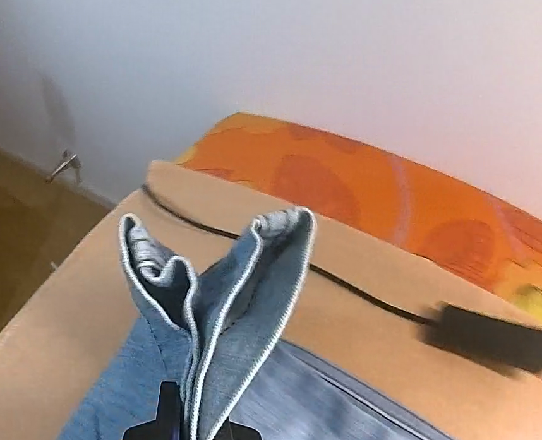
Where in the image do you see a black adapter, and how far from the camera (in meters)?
(488, 335), 0.181 meters

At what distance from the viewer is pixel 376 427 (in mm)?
167

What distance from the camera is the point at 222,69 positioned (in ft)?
1.064

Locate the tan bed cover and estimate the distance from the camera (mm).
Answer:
(67, 308), 232 mm

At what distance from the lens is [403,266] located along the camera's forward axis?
0.726 ft

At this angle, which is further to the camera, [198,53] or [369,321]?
[198,53]

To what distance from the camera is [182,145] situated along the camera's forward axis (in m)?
0.452

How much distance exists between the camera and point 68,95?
0.496m

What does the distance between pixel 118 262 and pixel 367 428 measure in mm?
189

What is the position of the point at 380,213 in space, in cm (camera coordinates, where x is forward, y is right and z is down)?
(25.6, 7.4, -0.6)

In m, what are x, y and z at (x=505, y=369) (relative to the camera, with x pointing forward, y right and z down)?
(0.177, 0.135, 0.072)

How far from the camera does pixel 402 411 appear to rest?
171mm

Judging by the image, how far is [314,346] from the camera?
0.648ft

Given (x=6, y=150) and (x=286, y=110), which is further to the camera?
(x=6, y=150)

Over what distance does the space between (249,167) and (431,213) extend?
0.139 m

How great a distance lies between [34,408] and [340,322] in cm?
19.2

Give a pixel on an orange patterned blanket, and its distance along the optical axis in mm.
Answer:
(400, 180), 275 mm

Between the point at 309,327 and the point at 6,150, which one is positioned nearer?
the point at 309,327

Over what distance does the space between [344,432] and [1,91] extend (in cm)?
79.5

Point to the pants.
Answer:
[232,331]

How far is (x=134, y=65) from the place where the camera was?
37.8 centimetres
